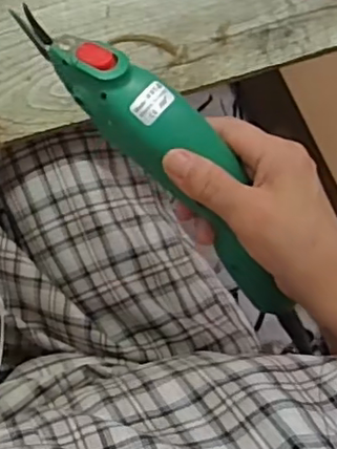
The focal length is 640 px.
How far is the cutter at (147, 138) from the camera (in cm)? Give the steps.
Opposite edges: (24, 5), (291, 305)
Physical span across the view: about 23.9 cm
Span in pixels = sqrt((291 - 24)^2 + (305 - 5)^2) = 402 px
Depth = focal length * physical span / span in pixels = 640 * 23.9 / 402 = 38.0 cm
